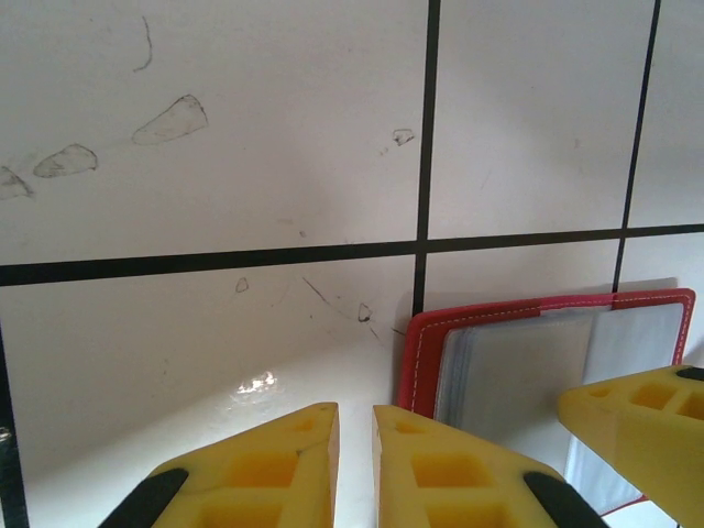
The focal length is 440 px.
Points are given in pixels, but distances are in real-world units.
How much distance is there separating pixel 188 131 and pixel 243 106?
0.043 ft

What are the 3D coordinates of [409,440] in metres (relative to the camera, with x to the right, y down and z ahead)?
(0.010, 0.029, 0.073)

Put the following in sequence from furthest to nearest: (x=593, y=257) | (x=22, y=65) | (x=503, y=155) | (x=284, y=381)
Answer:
(x=593, y=257), (x=503, y=155), (x=284, y=381), (x=22, y=65)

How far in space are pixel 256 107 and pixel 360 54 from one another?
30 mm

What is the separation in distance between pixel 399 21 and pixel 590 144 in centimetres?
8.6

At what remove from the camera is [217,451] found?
70 millimetres

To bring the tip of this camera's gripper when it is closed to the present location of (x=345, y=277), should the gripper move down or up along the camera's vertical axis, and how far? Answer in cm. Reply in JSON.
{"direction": "up", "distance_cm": 3.1}

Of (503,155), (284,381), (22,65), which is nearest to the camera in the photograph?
(22,65)

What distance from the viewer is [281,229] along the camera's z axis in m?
0.10

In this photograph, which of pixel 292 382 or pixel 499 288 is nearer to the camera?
pixel 292 382

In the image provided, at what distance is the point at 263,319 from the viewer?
0.11m

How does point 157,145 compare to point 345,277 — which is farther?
point 345,277

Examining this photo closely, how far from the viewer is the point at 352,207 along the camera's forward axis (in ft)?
0.37

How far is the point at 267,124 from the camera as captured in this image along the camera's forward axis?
9.8cm

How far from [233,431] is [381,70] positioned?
97mm

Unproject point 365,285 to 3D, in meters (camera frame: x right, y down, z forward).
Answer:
(0.004, 0.005, 0.118)

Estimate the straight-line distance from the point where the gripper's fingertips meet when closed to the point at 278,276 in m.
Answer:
0.04

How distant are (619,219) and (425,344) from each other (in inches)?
4.01

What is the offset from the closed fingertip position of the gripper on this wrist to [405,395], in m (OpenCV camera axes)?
(0.015, 0.004, 0.035)

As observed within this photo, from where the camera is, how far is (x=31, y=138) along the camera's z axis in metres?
0.08

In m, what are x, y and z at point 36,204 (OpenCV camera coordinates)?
(-0.058, -0.012, 0.080)

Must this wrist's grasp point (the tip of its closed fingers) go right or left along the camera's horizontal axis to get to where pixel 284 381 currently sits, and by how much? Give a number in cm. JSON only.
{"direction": "left", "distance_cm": 1.8}

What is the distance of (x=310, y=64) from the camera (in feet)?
0.33

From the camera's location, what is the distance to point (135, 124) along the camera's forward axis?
3.36 inches

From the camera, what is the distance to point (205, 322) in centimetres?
10.0

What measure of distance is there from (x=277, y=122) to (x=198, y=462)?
2.79 inches

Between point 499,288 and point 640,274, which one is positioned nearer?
point 499,288
